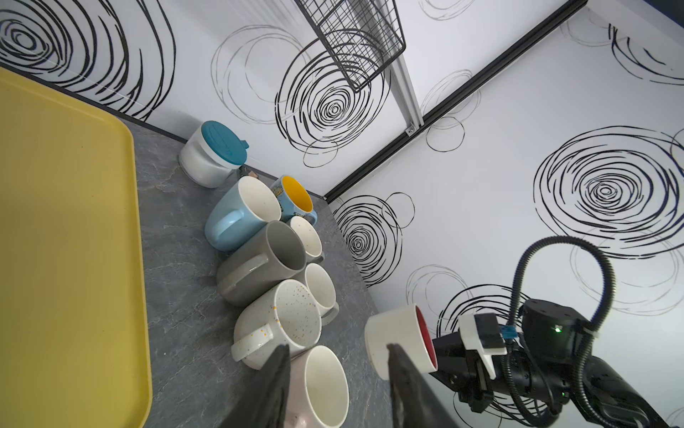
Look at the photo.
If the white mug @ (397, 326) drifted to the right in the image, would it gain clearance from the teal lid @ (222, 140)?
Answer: Yes
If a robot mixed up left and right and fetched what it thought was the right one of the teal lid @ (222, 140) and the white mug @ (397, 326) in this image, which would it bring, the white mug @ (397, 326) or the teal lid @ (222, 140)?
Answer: The teal lid
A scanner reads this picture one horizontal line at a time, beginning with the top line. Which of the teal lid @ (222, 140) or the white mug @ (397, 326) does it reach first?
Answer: The teal lid
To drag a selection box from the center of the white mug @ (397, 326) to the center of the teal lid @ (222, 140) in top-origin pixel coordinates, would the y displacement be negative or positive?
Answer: Negative
